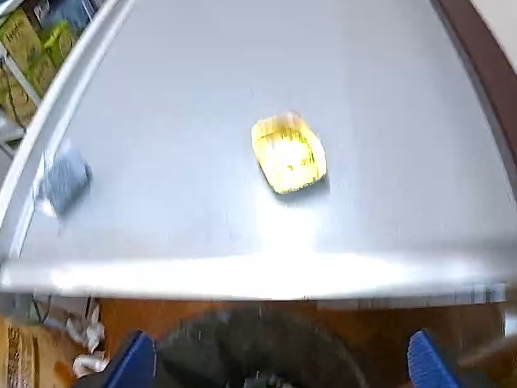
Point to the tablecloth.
I don't see the tablecloth anywhere in the frame.
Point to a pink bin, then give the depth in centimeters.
I don't see any pink bin in this image.
Point to the table, then give the depth in centimeters.
column 240, row 36, 32 centimetres
